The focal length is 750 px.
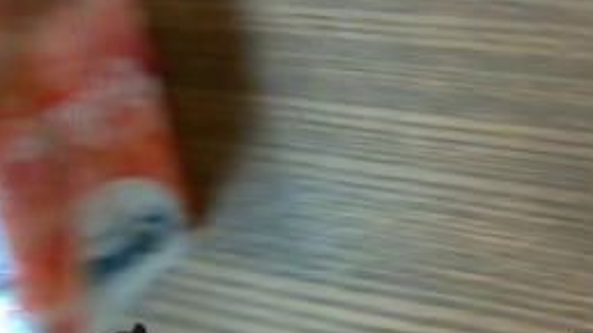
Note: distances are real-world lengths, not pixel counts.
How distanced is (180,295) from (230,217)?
0.107 ft

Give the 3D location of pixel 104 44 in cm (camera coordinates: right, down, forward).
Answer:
(-3.9, -2.5, 15.5)

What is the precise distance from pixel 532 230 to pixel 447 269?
22mm

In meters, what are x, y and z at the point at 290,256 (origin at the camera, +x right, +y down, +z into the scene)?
(-0.001, 0.021, 0.180)

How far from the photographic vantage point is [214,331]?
203mm

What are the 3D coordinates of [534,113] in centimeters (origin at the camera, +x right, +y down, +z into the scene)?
(4.6, -1.0, 13.9)

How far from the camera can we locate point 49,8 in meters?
0.14

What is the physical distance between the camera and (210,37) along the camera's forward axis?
0.16 m

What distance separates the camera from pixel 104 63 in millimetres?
155

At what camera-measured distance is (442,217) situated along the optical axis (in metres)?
0.16

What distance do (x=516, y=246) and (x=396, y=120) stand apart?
36 mm

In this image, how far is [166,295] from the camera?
0.20 meters

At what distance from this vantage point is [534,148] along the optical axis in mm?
142

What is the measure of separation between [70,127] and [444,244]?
0.264 feet

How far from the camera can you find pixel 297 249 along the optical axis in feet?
0.58

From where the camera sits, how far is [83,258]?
15.3cm
